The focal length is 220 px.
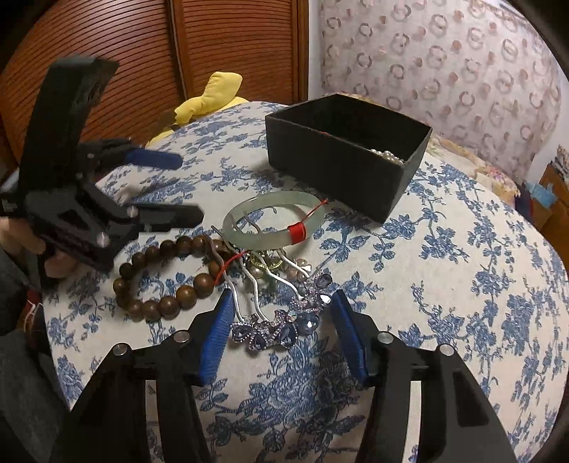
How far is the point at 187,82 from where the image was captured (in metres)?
0.63

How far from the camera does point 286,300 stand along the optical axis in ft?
0.43

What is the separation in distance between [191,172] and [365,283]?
0.21 meters

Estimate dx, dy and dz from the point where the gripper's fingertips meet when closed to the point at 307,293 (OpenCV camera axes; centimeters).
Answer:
(1.3, -0.5, 0.0)

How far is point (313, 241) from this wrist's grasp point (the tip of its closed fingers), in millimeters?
50

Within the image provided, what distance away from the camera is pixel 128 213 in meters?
0.10

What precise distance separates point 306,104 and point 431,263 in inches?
7.69

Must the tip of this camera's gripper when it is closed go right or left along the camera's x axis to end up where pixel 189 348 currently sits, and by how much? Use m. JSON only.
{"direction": "left", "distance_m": 0.036}

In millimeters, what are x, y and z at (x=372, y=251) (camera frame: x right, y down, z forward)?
(64, 8, 149)

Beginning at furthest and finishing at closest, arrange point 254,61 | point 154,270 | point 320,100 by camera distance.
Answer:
point 254,61, point 320,100, point 154,270

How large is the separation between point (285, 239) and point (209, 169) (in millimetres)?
149

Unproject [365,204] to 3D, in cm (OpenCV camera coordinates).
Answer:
(6.5, -2.8, 16.3)

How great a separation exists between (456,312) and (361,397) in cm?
8.9

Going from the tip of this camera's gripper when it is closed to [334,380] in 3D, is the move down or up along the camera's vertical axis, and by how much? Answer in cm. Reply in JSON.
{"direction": "down", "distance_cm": 3.9}

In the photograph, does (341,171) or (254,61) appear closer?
(341,171)

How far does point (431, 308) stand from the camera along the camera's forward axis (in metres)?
0.12

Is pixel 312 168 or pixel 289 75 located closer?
pixel 312 168

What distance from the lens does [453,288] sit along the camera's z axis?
0.12 metres

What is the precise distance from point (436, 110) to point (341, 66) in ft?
3.19

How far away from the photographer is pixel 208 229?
6.67 inches

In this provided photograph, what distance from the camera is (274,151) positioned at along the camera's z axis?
0.20 m

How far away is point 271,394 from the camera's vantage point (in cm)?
9.6

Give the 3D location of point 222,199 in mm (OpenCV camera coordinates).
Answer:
(-55, -37, 191)

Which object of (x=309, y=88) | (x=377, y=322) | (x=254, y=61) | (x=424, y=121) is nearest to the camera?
(x=377, y=322)

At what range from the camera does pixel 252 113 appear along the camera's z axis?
334 mm

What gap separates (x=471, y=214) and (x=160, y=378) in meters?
0.28

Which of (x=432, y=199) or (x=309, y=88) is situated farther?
(x=309, y=88)
